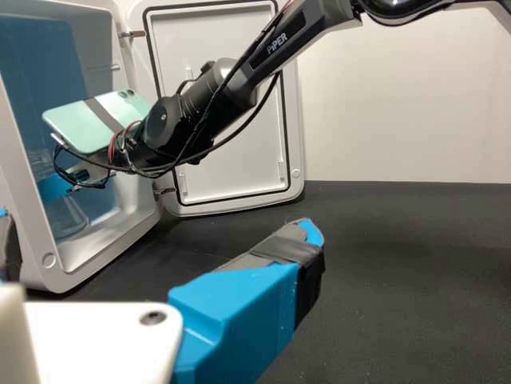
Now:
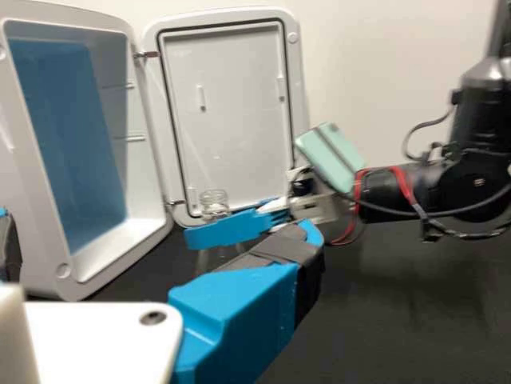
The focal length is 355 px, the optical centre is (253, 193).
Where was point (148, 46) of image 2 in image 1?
[134, 24]
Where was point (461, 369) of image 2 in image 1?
[462, 354]
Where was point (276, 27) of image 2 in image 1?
[269, 7]
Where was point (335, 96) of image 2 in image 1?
[328, 80]
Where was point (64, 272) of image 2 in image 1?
[50, 262]
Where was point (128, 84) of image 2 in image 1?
[113, 65]
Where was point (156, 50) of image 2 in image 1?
[142, 29]
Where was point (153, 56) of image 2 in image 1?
[140, 35]
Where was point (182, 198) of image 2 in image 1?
[172, 185]
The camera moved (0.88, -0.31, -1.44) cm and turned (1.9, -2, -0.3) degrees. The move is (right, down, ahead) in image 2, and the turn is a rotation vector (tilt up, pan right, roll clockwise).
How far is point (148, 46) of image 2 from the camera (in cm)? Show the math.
Same point in image 1: (134, 24)
Lens distortion: small
Corrected for the turn = (134, 24) rotated by (-1.9, 2, 0.3) degrees = (150, 39)
Parallax in y = 39 − 46 = -7 px, too small to triangulate
Depth by eye ≈ 59.0 cm
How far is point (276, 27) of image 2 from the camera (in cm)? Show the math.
Same point in image 1: (269, 7)
Lens distortion: small
Corrected for the turn = (269, 7) rotated by (-1.9, 2, 0.3) degrees = (282, 21)
Parallax in x = 282 − 276 = 6 px, too small to triangulate
Depth by eye ≈ 60.0 cm
